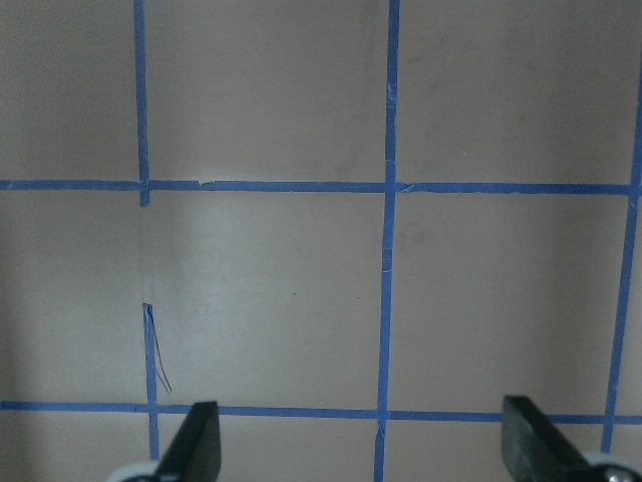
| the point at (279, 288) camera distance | 0.48 meters |
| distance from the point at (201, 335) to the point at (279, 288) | 0.10 meters |
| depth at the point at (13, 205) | 0.48 meters |
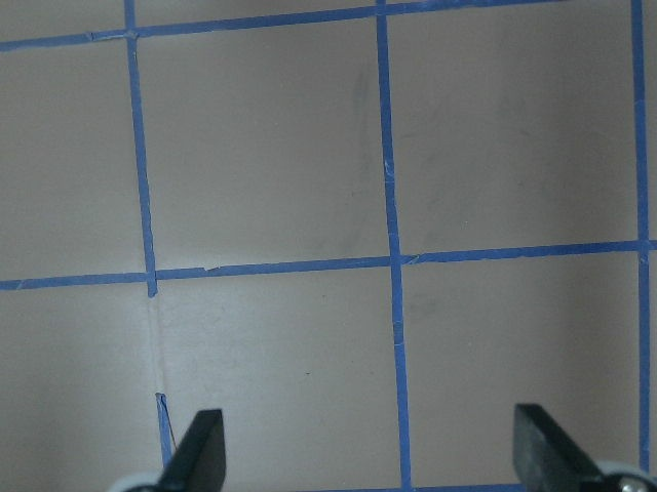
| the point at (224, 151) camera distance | 0.47 meters |
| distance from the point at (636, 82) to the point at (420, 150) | 0.21 meters |
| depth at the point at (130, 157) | 0.47 meters |
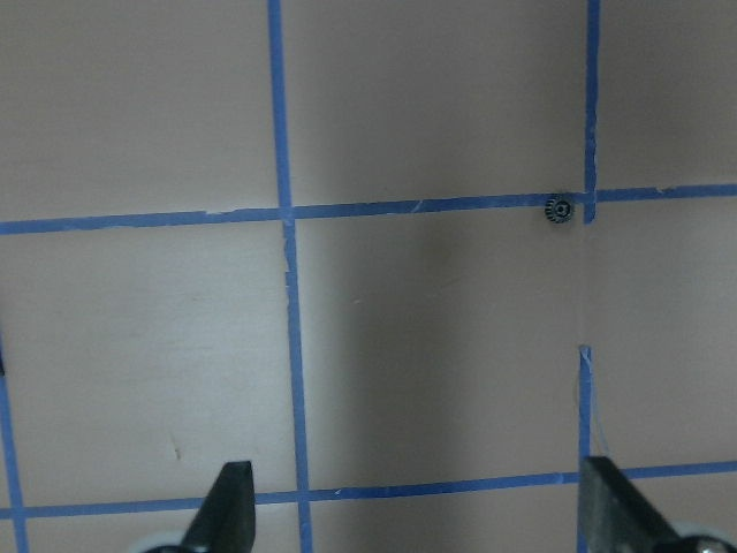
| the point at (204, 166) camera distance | 0.42 meters |
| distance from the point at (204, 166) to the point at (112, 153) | 0.07 meters |
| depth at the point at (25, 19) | 0.40 meters |
